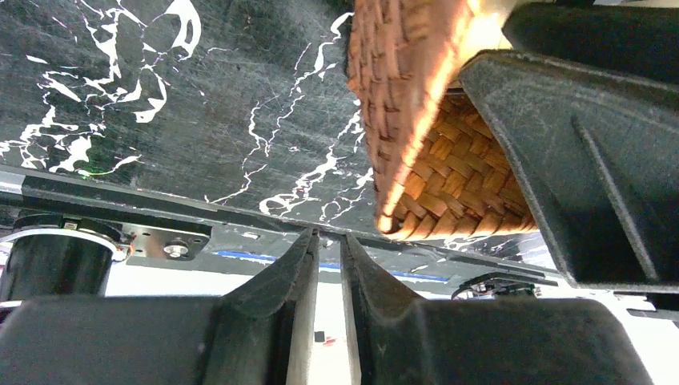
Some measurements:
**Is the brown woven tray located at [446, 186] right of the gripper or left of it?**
right

